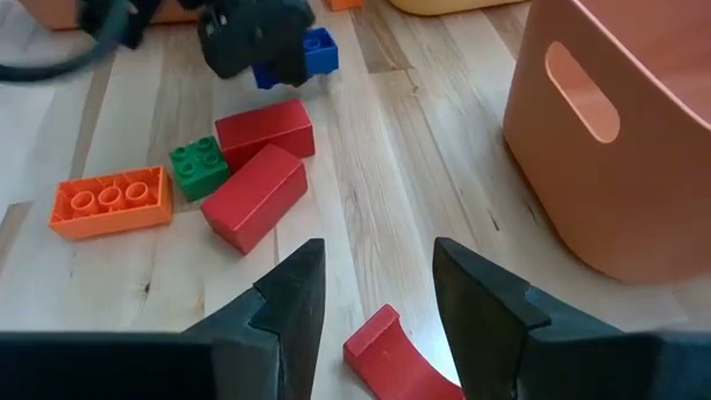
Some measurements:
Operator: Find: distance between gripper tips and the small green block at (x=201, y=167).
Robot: approx 173 mm
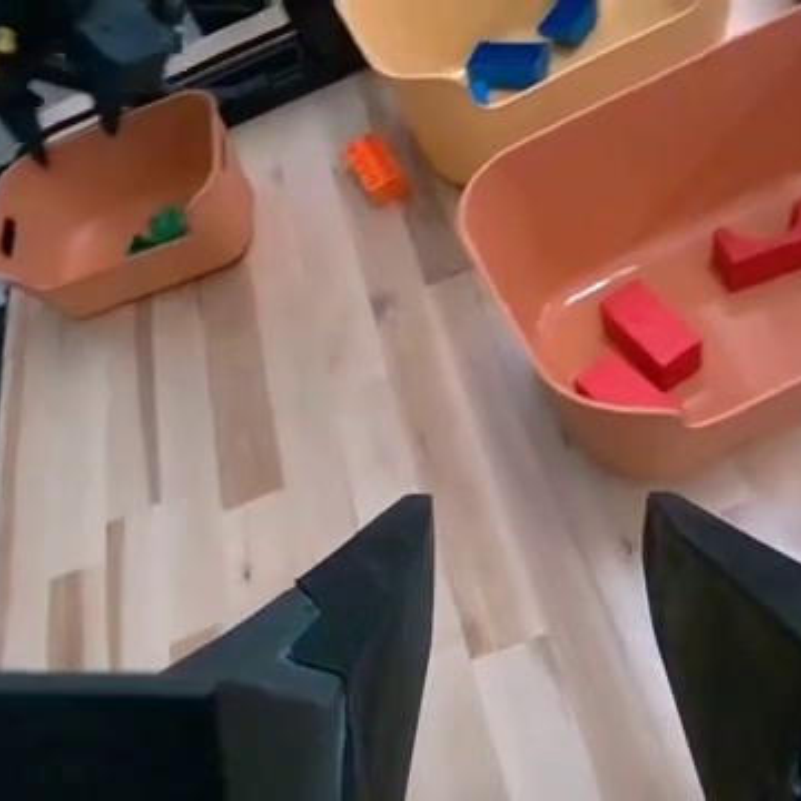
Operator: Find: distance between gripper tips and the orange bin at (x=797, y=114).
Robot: approx 434 mm
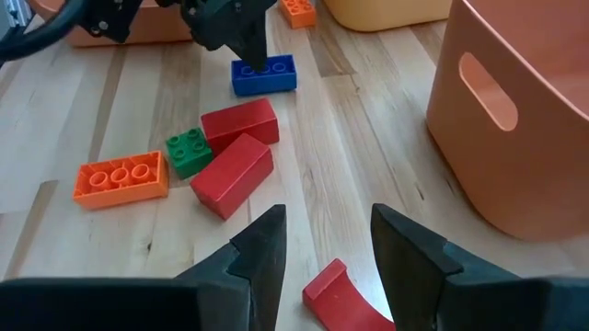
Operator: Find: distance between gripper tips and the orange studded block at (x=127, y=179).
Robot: approx 187 mm
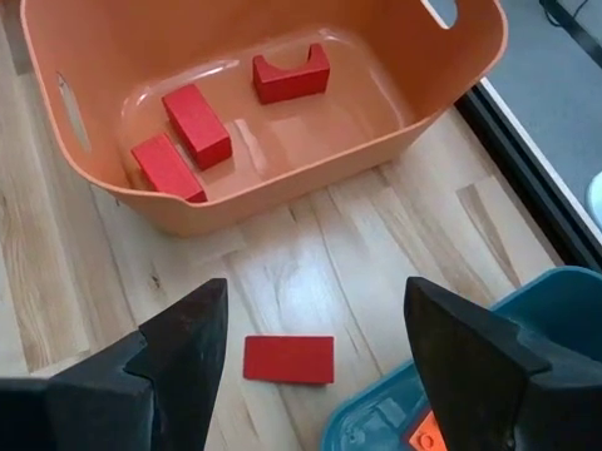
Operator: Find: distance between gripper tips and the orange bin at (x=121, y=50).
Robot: approx 306 mm
